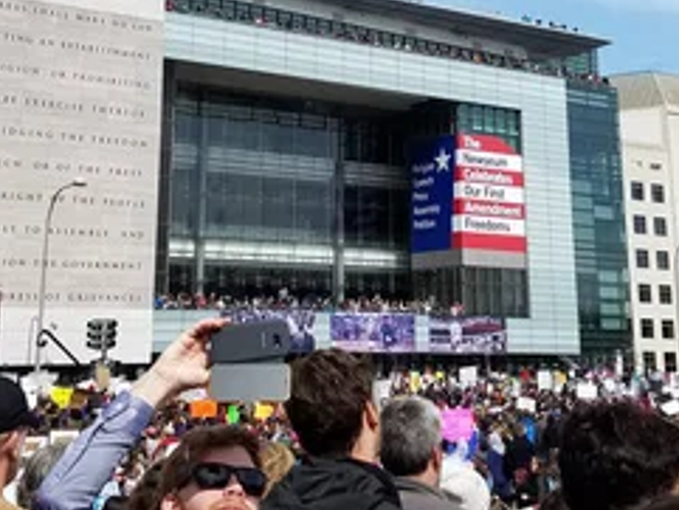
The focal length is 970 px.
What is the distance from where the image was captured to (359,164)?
72.6 metres

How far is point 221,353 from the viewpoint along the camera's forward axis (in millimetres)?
2590

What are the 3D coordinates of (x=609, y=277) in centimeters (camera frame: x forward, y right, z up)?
(7640, 2122, -173)

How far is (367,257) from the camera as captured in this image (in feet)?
234

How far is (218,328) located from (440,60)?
68833 millimetres

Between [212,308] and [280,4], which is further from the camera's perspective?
[280,4]

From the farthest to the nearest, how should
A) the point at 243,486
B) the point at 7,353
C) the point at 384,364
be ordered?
the point at 384,364, the point at 7,353, the point at 243,486

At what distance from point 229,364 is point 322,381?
2.86 feet

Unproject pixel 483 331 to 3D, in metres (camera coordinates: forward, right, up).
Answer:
(65.35, 9.61, -5.06)

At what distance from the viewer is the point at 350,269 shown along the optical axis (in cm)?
7058

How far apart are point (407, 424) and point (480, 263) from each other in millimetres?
63457

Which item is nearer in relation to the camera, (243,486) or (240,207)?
(243,486)

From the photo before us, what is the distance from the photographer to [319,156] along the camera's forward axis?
70858 millimetres

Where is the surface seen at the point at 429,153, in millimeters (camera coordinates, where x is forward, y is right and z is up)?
(70917, 6585, 7437)

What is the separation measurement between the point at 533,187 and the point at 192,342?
69967 millimetres

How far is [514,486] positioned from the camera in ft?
52.2

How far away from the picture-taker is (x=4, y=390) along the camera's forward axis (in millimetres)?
3551

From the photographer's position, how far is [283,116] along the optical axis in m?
70.1

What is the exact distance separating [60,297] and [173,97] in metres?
17.0

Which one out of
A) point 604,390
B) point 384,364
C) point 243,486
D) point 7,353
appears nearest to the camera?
point 243,486

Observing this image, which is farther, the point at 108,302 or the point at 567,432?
the point at 108,302

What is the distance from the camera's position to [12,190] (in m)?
53.1

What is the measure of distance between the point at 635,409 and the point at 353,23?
73.6 m
